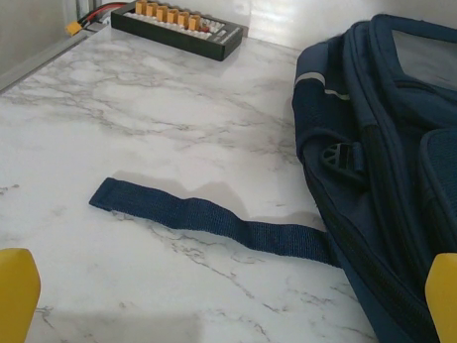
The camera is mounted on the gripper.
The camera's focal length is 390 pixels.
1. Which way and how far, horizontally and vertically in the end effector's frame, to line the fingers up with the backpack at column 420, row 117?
Right by 5.2 inches, down by 1.7 inches.
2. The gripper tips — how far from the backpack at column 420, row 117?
9.1 inches.
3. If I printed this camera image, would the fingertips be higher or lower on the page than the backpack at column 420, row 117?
Lower.
